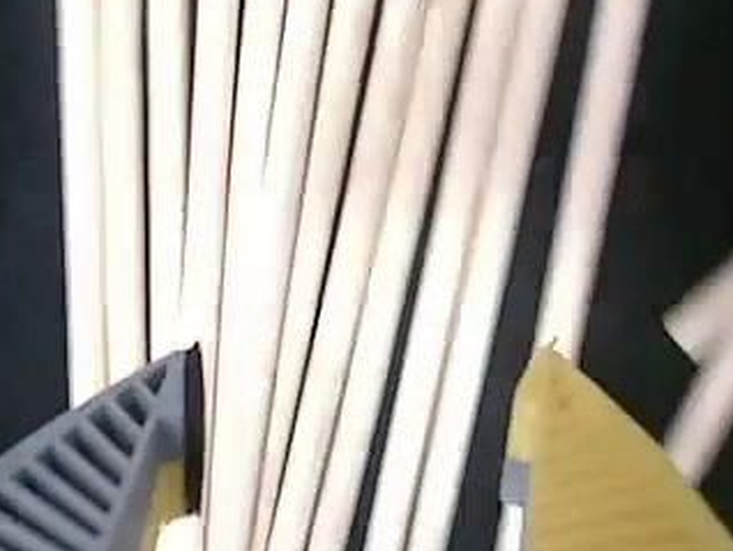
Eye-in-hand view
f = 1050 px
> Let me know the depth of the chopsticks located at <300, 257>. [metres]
0.151 metres
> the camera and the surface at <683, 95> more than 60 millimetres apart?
yes
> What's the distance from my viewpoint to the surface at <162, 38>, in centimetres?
14.3 centimetres
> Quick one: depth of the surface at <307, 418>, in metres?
0.160 metres
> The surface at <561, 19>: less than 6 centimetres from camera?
no
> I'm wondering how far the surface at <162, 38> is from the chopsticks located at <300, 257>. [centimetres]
3.7 centimetres
